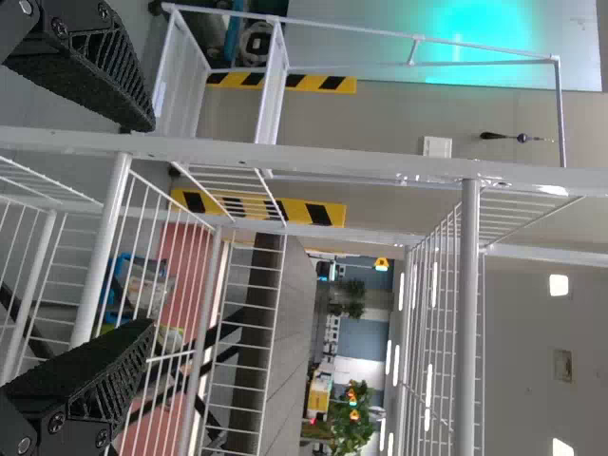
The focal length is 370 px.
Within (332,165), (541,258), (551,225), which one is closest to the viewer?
(332,165)

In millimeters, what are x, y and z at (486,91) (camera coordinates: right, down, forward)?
(814, -589, 1642)

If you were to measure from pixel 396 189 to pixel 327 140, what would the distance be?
0.381 m

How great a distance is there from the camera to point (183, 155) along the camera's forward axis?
0.976 feet

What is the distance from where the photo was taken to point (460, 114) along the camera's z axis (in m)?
1.627

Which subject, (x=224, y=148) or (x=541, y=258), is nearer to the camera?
(x=224, y=148)

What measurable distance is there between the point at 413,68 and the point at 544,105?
58.3cm

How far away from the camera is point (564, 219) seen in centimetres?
145.8

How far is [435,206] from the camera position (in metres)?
1.532

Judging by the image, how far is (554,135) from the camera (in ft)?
5.085

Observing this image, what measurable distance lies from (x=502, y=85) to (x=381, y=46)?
1.894 feet

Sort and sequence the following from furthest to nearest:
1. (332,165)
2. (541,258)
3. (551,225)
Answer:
(551,225), (541,258), (332,165)

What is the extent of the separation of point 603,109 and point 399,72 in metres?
0.863

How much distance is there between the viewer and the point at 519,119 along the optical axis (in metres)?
1.588

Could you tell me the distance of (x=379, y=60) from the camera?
69.03 inches

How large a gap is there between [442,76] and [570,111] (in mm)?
552

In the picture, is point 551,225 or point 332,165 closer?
point 332,165

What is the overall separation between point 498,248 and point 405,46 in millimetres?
1547

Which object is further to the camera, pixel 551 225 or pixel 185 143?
pixel 551 225

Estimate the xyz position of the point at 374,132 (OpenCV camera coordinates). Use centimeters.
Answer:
(31.6, -40.7, 165.2)

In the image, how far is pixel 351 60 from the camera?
1770mm

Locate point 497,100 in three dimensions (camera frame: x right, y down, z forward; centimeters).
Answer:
(85.2, -54.6, 162.5)

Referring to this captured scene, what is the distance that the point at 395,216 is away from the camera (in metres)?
1.548
